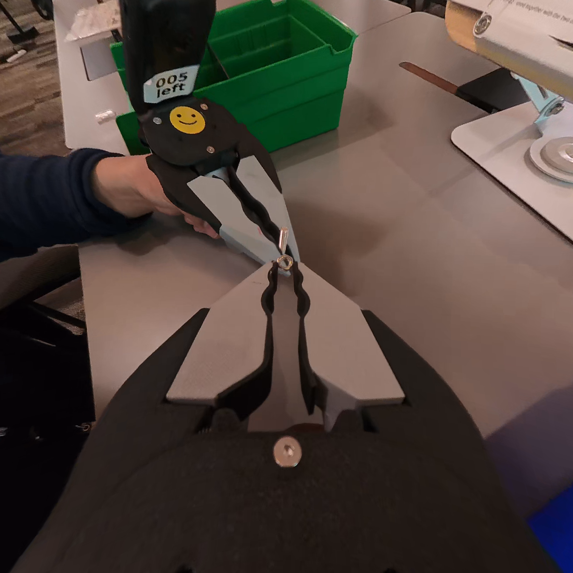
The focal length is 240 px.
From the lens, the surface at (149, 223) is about 12.6 inches away.
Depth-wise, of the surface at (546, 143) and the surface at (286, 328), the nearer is the surface at (286, 328).
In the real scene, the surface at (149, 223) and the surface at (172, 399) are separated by 12.5 inches, point to point.
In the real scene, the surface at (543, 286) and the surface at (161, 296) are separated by 14.8 inches, point to point.
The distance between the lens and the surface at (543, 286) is 8.6 inches.
